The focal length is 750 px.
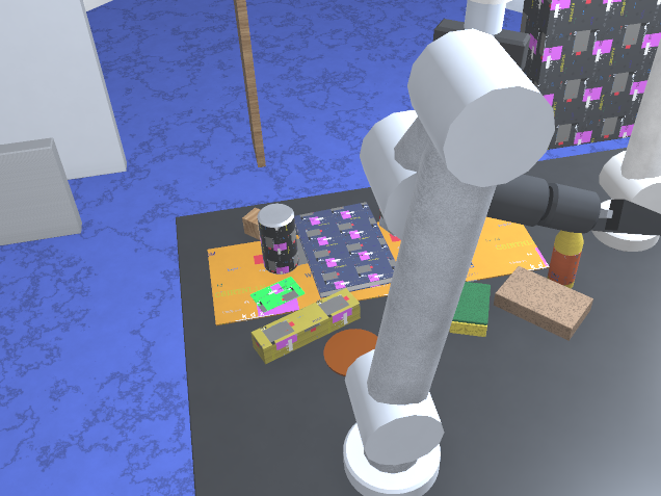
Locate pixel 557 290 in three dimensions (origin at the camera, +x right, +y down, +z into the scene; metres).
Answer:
(0.393, 0.074, 1.286)

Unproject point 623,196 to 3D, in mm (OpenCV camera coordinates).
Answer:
(527, -94, 1335)

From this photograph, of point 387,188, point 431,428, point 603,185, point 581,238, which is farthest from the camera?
point 603,185

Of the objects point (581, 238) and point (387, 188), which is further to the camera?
point (581, 238)

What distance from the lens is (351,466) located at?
3.418 ft

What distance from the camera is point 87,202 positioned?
271.0 cm

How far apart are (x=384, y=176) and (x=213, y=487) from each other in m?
0.541

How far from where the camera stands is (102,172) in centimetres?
282.2

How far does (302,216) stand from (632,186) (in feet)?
2.025

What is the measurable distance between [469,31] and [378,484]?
2.020ft

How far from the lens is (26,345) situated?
2201 millimetres

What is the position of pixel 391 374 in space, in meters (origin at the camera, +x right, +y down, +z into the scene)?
(0.074, 0.154, 0.904)

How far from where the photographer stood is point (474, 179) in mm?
691

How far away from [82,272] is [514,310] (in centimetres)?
160.5

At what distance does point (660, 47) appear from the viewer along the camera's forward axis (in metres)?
1.187

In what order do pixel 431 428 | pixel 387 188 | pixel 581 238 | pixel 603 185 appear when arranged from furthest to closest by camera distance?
pixel 603 185, pixel 581 238, pixel 431 428, pixel 387 188

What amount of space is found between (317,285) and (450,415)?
0.352 meters

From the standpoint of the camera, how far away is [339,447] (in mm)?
1106

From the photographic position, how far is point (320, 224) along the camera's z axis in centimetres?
146.8

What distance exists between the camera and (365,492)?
40.64 inches

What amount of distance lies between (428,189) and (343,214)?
750 mm
